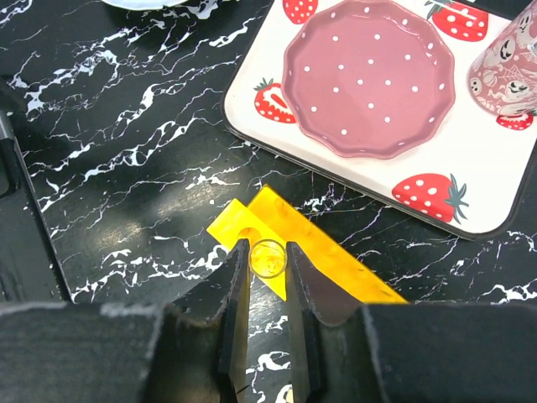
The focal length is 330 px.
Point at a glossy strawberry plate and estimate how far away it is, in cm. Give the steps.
Pixel: (367, 87)
Opposite edges: (284, 77), (453, 82)
Span in the image = √((453 − 284)² + (82 − 77)²) = 169 px
Real span ≈ 19.2 cm
Depth = focal length × real span / span in the image = 330 × 19.2 / 169 = 37.5 cm
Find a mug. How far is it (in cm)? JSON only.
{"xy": [502, 79], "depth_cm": 33.0}
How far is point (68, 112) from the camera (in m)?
0.415
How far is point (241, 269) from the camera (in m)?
0.106
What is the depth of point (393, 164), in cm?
37.7
